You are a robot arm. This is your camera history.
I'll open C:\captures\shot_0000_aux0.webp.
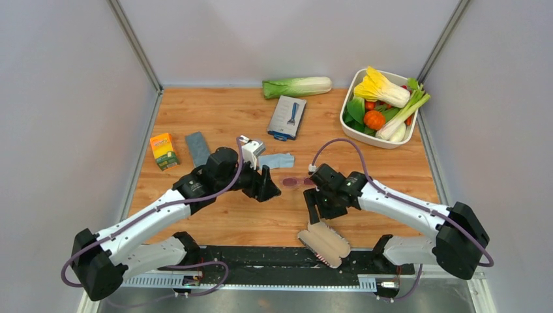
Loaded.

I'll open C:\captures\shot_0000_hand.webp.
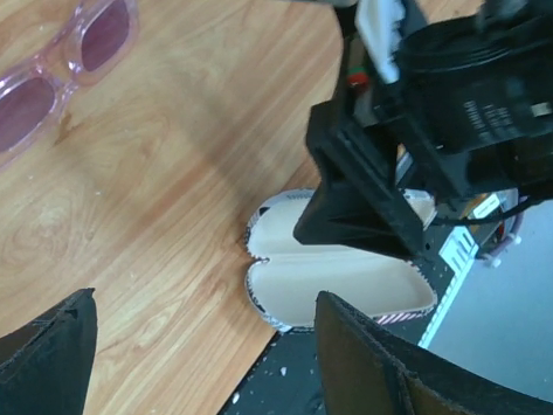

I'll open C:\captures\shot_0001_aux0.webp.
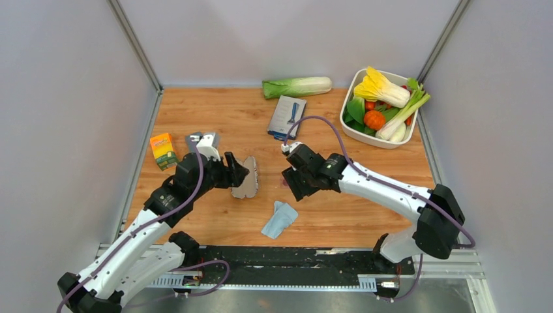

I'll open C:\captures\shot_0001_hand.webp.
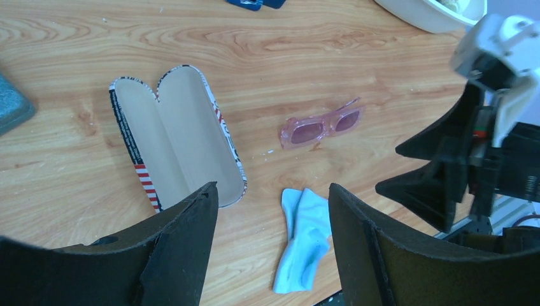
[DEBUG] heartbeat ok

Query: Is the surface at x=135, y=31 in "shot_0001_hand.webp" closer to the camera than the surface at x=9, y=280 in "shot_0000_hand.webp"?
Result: no
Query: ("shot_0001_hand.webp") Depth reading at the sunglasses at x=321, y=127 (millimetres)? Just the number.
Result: 381
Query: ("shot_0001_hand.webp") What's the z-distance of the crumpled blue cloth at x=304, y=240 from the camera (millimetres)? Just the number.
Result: 366
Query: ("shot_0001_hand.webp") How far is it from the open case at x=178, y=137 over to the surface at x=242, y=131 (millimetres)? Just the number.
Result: 82
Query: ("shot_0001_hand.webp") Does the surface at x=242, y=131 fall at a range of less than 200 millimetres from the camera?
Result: no
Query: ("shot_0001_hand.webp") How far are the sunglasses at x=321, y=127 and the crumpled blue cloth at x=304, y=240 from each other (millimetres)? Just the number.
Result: 154
